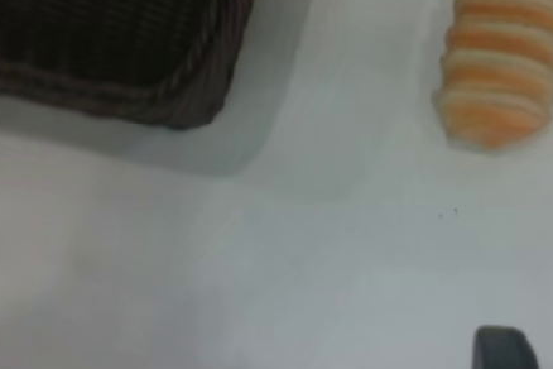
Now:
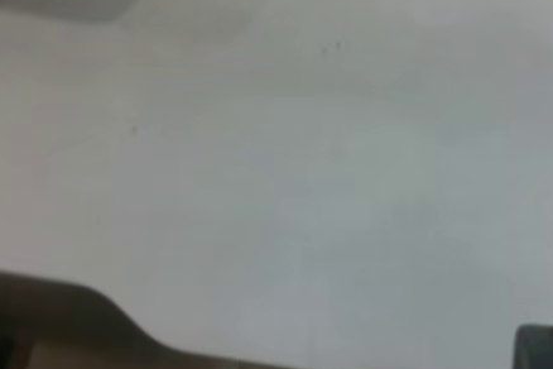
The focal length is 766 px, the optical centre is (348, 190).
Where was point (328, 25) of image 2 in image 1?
[447, 188]
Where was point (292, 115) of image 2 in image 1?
[405, 283]
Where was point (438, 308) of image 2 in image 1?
out of view
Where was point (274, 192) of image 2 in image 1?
[383, 365]
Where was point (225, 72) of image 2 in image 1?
[339, 233]
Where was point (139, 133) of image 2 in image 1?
[253, 293]
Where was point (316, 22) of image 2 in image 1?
[434, 183]
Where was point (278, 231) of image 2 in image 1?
out of view
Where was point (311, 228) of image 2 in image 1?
out of view
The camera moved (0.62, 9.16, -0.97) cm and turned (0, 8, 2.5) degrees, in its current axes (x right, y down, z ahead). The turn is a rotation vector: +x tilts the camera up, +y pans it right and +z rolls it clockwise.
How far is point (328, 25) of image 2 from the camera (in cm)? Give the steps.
Match in image 1: (447, 188)
Lens distortion: small
With the camera's turn undone = (447, 188) rotated by (0, -8, -2.5) degrees = (339, 186)
Shift in y = 186 - 25 = 161 px
Pixels from centre = 186 - 190 = -4 px
Depth = (focal length * move down - pixels from centre * move ahead) / shift = (766 * 9.16 - (-4) * (-0.97)) / 161 = (7016.56 - 3.88) / 161 = 7012.68 / 161 = 43.6 cm
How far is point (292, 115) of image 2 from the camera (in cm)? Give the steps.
Match in image 1: (405, 283)
Lens distortion: small
With the camera's turn undone = (405, 283) rotated by (0, -8, -2.5) degrees = (302, 283)
Shift in y = 283 - 115 = 168 px
Pixels from centre = 283 - 190 = 93 px
Depth = (focal length * move down - pixels from centre * move ahead) / shift = (766 * 9.16 - 93 * (-0.97)) / 168 = (7016.56 - (-90.21)) / 168 = 7106.77 / 168 = 42.3 cm
